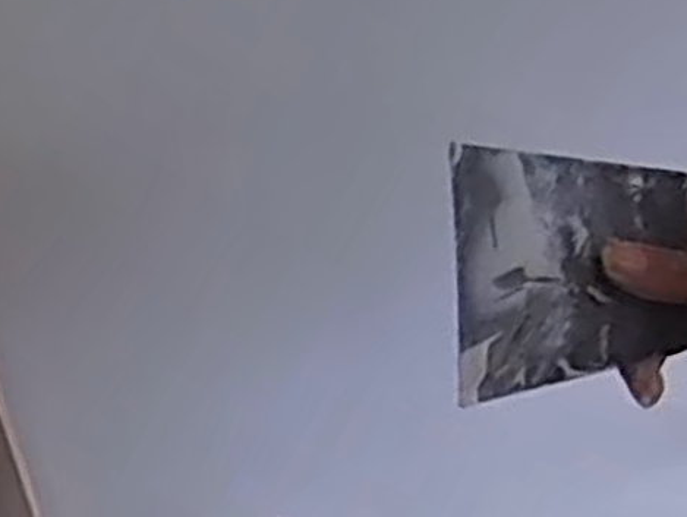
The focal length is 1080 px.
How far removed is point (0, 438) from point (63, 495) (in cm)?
27.2

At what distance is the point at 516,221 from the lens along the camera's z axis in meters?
0.463

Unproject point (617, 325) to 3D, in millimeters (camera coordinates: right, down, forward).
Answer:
(116, 29, 470)

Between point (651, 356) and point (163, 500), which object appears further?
point (163, 500)

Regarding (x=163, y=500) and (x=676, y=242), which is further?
(x=163, y=500)

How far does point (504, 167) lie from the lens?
46.0 centimetres

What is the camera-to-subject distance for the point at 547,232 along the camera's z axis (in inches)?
18.25

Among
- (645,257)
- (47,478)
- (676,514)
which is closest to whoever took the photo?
(645,257)

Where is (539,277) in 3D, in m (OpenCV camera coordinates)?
(0.082, 0.008, 0.465)

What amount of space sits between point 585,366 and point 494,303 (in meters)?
0.048

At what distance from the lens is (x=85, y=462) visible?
990 millimetres

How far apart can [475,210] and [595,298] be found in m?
0.063

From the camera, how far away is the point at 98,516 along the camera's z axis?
101.9 cm

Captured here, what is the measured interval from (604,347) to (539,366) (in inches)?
1.11

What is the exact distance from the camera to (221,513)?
105.7 centimetres

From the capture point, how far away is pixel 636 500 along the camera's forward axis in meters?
1.087

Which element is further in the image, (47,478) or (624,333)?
(47,478)

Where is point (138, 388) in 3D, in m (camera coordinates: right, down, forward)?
(-0.189, 0.121, 0.987)

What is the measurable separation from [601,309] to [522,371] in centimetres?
4.2

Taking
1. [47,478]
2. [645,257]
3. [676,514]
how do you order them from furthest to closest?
[676,514], [47,478], [645,257]

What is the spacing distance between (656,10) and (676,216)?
0.275 metres

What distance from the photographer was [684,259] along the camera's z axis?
0.446 metres

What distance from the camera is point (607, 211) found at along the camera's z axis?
0.462 meters
